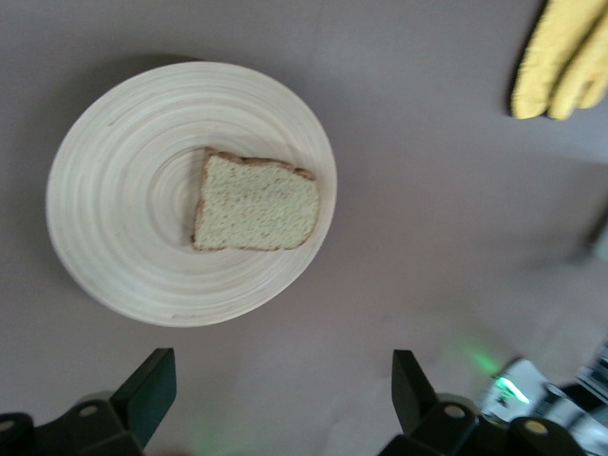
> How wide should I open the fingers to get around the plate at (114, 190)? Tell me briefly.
About 30 centimetres.
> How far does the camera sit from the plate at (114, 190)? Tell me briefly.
Depth: 36 centimetres.
